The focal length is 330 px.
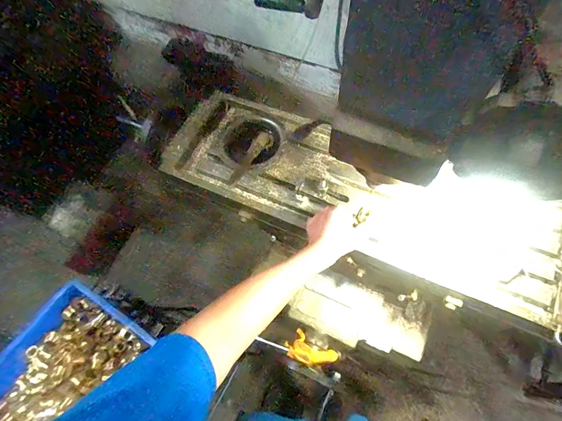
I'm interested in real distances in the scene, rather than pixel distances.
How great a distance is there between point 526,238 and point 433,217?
0.158m

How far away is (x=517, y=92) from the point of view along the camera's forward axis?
318mm

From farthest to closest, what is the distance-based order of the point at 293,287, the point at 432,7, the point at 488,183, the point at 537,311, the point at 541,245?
the point at 488,183 → the point at 541,245 → the point at 537,311 → the point at 293,287 → the point at 432,7

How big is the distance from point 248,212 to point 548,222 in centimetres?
55.7

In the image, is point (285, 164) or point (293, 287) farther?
point (285, 164)

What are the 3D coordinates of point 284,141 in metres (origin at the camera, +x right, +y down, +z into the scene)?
(0.006, -0.138, 0.658)

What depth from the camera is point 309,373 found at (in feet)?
2.222

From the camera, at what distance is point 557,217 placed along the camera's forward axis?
0.593 metres

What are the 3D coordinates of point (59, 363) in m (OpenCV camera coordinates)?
(-0.422, 0.292, 0.626)

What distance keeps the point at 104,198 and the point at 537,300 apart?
0.751 m

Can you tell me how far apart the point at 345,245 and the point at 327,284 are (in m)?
0.236

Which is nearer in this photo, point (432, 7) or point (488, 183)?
point (432, 7)

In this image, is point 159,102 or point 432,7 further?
point 159,102

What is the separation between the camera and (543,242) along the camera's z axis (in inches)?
22.68

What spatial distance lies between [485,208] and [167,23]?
70.4 cm

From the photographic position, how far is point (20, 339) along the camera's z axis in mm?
626

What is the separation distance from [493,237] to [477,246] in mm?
36

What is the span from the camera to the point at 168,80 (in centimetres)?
65.9

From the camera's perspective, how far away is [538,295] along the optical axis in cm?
52.3

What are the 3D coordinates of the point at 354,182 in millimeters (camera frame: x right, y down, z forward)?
(146, -56, 656)

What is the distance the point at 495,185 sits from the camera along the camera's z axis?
0.656 metres

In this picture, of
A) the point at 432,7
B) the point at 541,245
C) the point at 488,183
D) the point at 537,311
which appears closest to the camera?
the point at 432,7

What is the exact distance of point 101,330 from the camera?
683 millimetres
